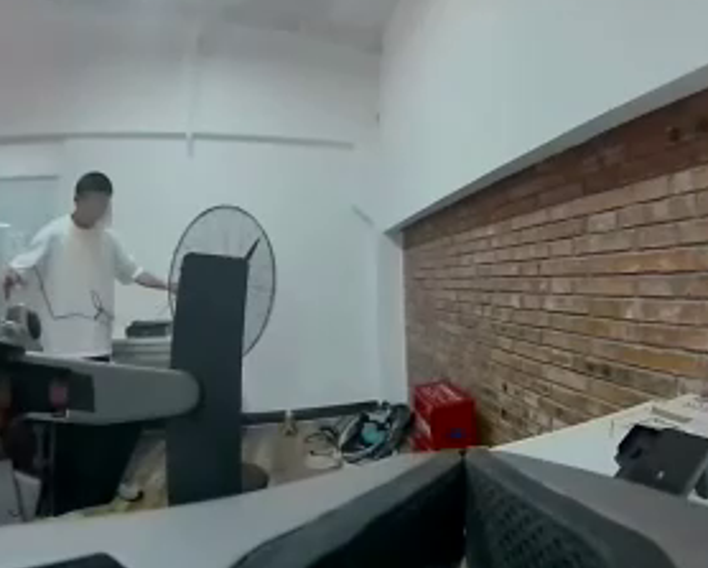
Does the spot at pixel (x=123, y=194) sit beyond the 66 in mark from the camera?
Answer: Yes
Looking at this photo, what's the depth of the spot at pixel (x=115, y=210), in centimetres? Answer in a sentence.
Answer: Relative to the camera, the spot at pixel (x=115, y=210) sits at a depth of 276.5 cm.
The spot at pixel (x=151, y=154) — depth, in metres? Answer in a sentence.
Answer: The distance between the lens and the spot at pixel (x=151, y=154) is 2.790 m.
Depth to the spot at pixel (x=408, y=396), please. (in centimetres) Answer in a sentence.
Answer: The range from the camera to the spot at pixel (x=408, y=396) is 291.1 cm.
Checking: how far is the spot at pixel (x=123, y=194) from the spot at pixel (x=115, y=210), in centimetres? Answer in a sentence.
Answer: The distance of the spot at pixel (x=123, y=194) from the spot at pixel (x=115, y=210) is about 12.2 cm.
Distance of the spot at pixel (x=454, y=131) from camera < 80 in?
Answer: Yes
